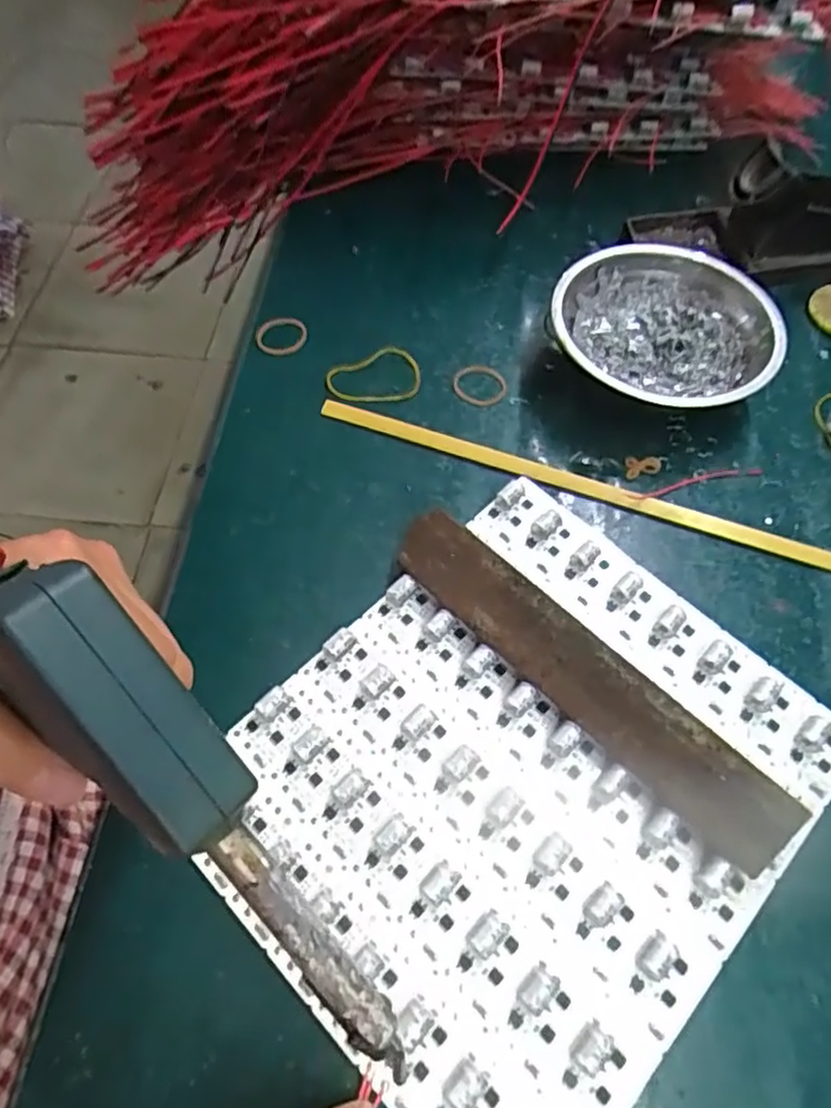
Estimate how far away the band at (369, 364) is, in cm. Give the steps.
Edges: (324, 378), (421, 375)
Actual span ≈ 5.7 cm
Apparent span = √((421 − 324)² + (378 − 375)²) = 97 px
Focal length ≈ 680 px
Distance from the camera = focal length × actual span / apparent span = 680 × 5.7 / 97 = 40.0 cm
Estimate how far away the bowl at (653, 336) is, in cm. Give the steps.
Edges: (550, 300), (786, 353)
Actual span ≈ 14.1 cm
Apparent span = √((786 − 550)² + (353 − 300)²) = 242 px
Distance from the camera = focal length × actual span / apparent span = 680 × 14.1 / 242 = 39.6 cm
